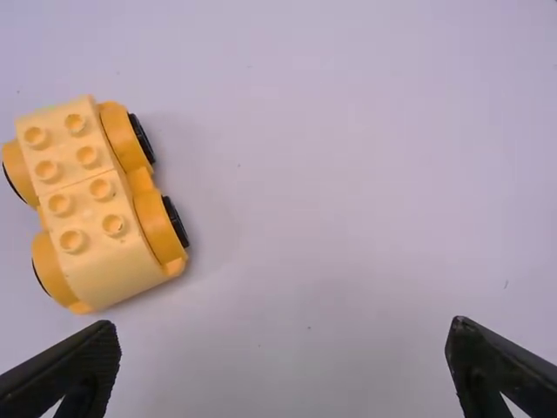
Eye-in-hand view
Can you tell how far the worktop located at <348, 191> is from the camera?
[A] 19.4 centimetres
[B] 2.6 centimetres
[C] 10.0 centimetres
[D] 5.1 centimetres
A
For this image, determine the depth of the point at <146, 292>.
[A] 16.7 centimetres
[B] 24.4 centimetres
A
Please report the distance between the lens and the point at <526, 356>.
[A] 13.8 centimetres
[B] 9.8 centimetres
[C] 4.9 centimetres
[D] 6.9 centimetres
D
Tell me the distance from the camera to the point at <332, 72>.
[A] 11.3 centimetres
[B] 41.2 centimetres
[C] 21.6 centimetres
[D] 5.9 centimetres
C
